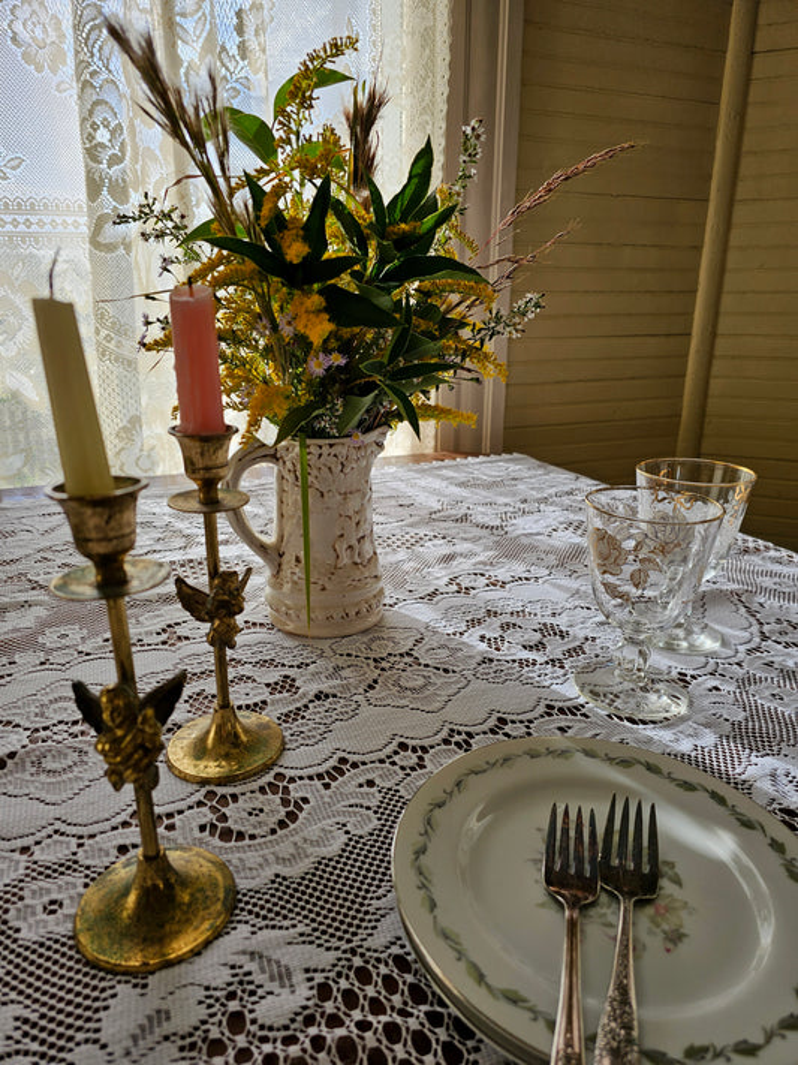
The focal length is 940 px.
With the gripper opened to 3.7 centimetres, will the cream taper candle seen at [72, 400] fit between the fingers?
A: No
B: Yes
B
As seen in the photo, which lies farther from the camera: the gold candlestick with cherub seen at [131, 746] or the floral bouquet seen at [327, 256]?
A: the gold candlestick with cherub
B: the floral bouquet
B
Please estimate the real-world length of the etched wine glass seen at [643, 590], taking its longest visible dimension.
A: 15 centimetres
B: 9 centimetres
A
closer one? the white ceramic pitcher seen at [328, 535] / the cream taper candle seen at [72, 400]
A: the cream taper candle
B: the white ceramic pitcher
A
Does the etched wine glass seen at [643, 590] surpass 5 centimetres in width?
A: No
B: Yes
B
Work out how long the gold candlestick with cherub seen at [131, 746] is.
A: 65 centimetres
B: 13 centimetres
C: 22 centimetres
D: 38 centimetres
C
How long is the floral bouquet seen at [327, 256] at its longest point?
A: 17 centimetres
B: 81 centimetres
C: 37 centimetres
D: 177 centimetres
C
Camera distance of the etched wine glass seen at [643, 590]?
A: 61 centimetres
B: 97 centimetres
A
